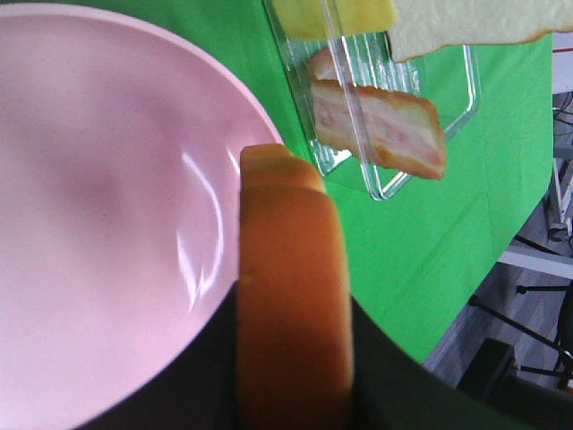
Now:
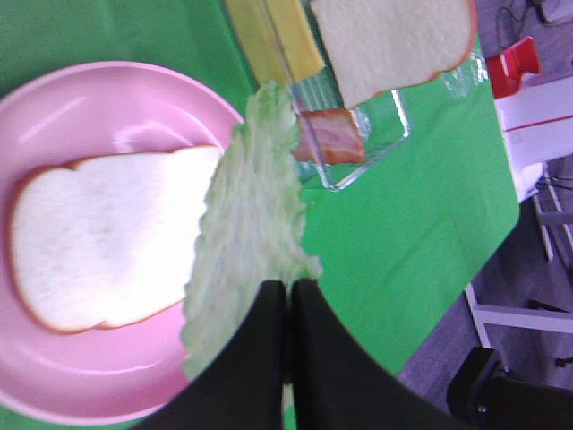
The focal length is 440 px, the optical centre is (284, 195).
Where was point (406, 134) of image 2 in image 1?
[469, 107]
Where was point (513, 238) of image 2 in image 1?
hidden
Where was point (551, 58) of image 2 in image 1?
out of view
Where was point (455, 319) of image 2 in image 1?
hidden
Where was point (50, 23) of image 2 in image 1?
out of view
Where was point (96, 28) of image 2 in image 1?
out of view
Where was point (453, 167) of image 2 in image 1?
[498, 132]
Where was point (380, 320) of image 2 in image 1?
[399, 328]
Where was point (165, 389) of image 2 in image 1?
out of view
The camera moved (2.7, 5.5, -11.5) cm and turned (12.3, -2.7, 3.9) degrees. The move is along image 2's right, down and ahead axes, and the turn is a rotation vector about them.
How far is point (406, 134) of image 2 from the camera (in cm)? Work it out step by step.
In image 1: (469, 107)
Lens distortion: small
With the camera's turn undone = (469, 107) rotated by (-12.3, 2.7, -3.9) degrees = (486, 189)
Disparity in x = 486 - 406 = 80 px
Pixels from centre = 486 - 284 = 202 px
Depth = (focal length * move right - pixels from centre * move ahead) / disparity = (440 * 2.7 - 202 * (-11.5)) / 80 = (1188 - (-2323)) / 80 = 3511 / 80 = 43.9 cm
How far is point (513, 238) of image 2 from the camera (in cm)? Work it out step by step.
In image 1: hidden, so can't triangulate
Estimated depth ~ 242.8 cm
